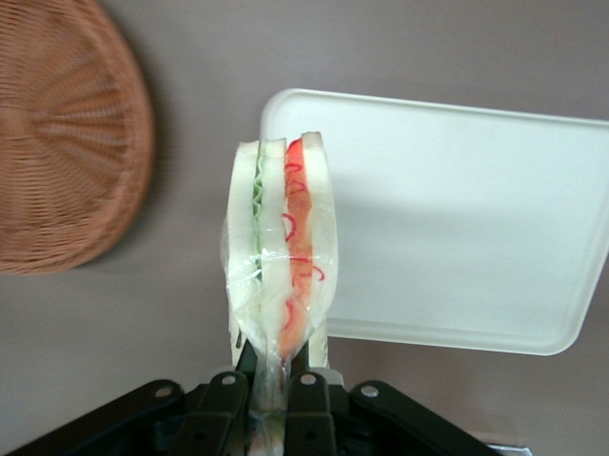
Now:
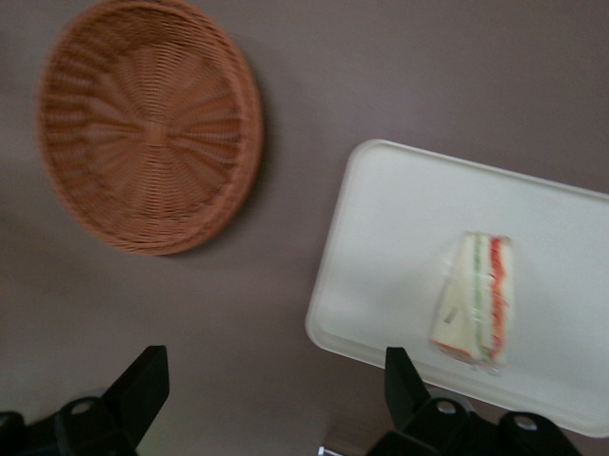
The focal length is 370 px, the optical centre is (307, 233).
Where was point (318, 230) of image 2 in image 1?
hidden
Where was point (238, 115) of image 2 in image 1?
[115, 84]
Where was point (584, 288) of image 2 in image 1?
[529, 215]
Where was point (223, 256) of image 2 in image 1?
[142, 253]
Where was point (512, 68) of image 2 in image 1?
out of view
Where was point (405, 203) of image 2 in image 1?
[335, 158]
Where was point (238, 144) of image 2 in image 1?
[125, 121]
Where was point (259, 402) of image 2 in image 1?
hidden
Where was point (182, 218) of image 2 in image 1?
[80, 220]
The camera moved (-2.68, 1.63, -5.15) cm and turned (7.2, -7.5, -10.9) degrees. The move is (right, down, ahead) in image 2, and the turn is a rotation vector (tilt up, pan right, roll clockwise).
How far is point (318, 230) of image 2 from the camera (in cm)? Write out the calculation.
In image 1: hidden, so can't triangulate
Depth ~ 45.5 cm
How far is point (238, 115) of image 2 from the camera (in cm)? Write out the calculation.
In image 1: (115, 84)
Lens distortion: small
Corrected for the turn = (115, 84) rotated by (-7.2, 7.5, 10.9) degrees = (203, 116)
Disparity in x = 203 - 238 = -35 px
Pixels from centre = 203 - 307 = -104 px
Depth = (focal length * move right - pixels from centre * move ahead) / disparity = (370 * (-2.68) - (-104) * (-5.15)) / (-35) = (-991.6 - 535.6) / (-35) = -1527.2 / (-35) = 43.6 cm
